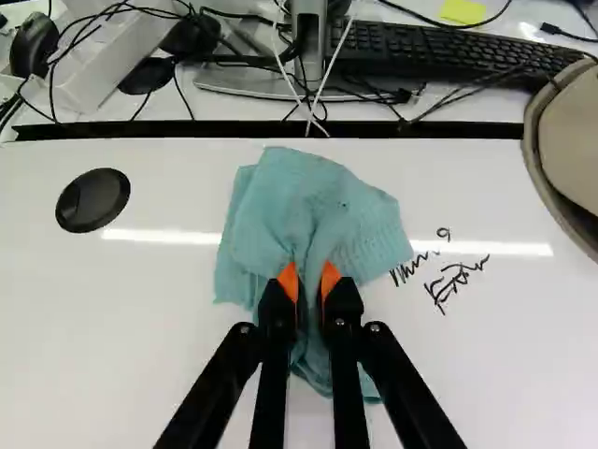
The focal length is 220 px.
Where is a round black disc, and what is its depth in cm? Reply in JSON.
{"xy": [92, 199], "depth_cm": 26.4}
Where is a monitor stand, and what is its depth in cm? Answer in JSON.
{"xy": [310, 28], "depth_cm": 25.9}
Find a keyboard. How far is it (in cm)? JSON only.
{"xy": [439, 52], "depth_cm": 30.8}
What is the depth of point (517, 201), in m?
0.265
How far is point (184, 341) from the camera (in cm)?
21.0
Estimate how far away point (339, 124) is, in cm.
30.7
